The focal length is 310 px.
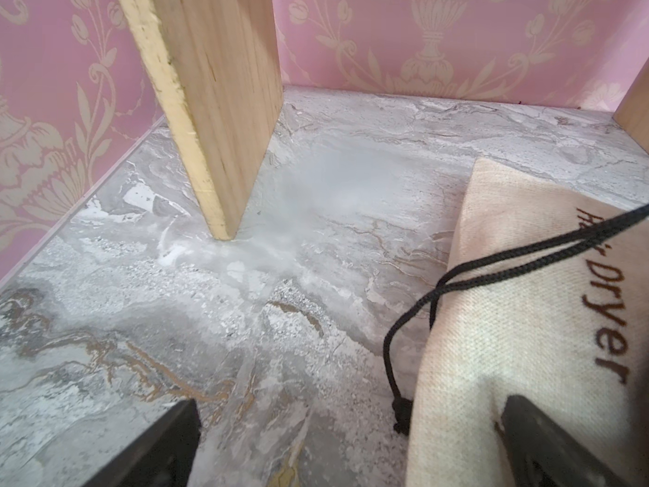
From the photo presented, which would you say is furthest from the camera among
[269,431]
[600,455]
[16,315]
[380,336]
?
[16,315]

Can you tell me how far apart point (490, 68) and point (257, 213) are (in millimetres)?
325

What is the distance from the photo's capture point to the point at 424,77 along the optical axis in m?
0.373

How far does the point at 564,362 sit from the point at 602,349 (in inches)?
0.60

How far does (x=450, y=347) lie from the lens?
106mm

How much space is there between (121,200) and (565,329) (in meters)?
0.289

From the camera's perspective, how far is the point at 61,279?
8.32 inches

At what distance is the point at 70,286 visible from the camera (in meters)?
0.208

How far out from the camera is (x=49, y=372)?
17.5 cm

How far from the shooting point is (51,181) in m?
0.301

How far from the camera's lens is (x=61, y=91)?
301mm

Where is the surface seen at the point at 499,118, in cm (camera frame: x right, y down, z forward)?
(19.3, -12.9, 32.5)

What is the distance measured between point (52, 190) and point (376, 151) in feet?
0.960

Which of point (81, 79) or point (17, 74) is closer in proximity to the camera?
point (17, 74)

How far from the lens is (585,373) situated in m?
0.096

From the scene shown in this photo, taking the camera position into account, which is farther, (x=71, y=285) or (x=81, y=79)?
(x=81, y=79)

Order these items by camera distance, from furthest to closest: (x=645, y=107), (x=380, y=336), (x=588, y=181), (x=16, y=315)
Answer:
(x=645, y=107), (x=588, y=181), (x=16, y=315), (x=380, y=336)

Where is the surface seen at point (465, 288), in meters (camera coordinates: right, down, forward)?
(0.055, 0.016, 0.117)

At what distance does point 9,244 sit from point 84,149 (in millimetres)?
104

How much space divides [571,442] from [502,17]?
1.298 ft

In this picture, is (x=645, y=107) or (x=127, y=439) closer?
(x=127, y=439)

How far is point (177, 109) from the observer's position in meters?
0.158

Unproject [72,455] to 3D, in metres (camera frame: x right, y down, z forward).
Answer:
(-0.109, 0.087, 0.151)
